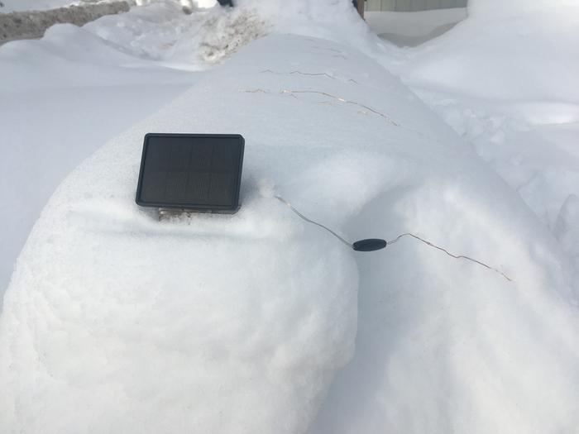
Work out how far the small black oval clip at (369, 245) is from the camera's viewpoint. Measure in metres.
Around 0.559 m.
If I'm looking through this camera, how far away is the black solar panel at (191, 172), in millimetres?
Around 525 mm.
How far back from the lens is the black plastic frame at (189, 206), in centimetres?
Estimated at 51.3 cm.
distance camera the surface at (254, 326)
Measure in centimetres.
It's 48.7 cm away.
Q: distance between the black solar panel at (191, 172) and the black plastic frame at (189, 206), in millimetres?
Straight line: 40 mm.
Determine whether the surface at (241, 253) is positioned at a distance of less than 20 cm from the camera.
no
